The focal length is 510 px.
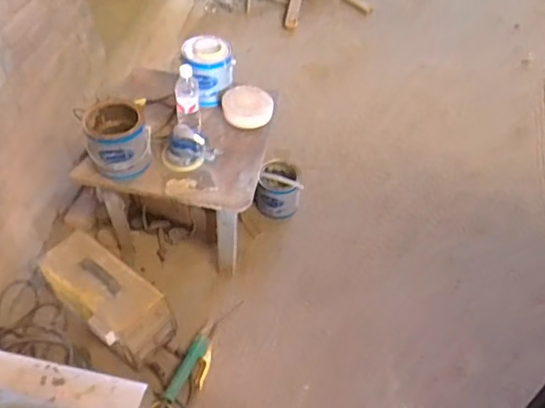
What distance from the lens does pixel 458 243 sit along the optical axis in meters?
1.884

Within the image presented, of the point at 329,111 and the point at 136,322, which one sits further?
the point at 329,111

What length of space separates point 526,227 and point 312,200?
0.796 meters

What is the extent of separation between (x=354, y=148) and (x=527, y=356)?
3.397 feet

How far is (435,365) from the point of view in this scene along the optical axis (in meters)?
1.549

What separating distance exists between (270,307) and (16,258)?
81.3 cm

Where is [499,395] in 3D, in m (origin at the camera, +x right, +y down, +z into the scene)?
(0.665, 0.563, 1.509)

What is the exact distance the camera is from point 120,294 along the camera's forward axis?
1.363m

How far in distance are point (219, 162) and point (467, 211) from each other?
41.46 inches

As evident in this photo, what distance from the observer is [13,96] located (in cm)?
148.5

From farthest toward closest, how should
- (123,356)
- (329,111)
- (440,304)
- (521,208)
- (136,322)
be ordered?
(329,111), (521,208), (440,304), (123,356), (136,322)

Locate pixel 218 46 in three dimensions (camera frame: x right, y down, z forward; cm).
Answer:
(-16.7, -48.9, 159.7)

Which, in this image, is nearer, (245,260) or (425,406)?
(425,406)

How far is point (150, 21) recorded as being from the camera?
8.340 feet

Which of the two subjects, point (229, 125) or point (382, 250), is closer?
point (229, 125)

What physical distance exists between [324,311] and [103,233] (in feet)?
2.627

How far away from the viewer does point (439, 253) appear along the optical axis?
1.823 m

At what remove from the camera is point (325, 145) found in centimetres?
220.1

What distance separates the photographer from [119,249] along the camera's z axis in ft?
5.798

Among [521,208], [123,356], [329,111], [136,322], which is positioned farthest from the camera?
[329,111]

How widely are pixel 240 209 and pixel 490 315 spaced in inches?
35.82

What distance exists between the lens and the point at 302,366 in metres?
1.522

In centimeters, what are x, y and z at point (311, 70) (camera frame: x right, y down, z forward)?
(19.2, -66.1, 253.9)
